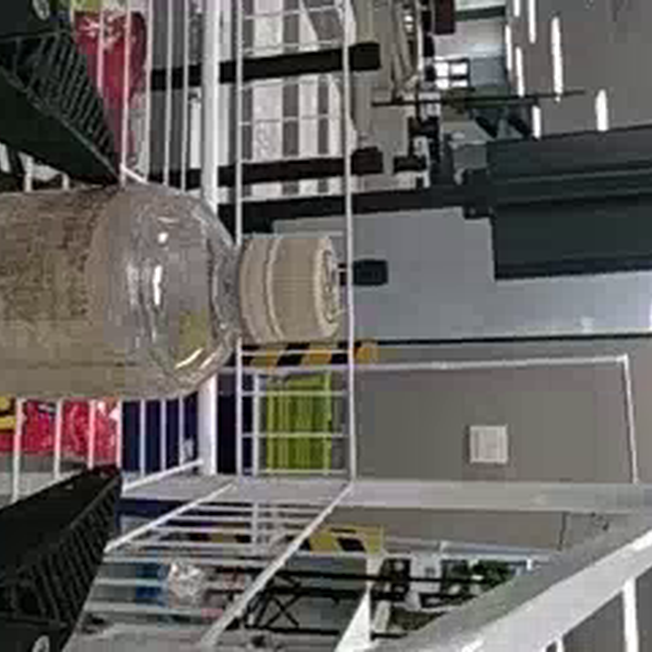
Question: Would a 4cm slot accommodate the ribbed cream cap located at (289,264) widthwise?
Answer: Yes.

